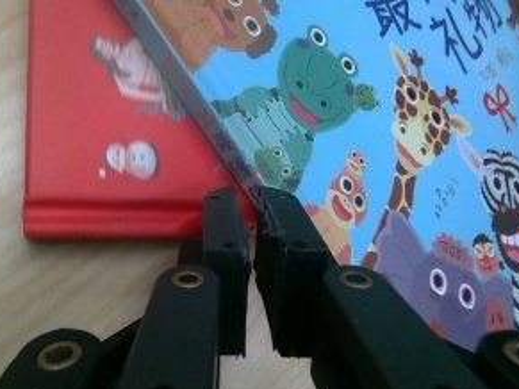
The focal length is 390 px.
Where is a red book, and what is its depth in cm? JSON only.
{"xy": [98, 134], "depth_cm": 9.9}
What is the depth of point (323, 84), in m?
0.13
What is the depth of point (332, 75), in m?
0.14
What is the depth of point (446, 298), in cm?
14.7
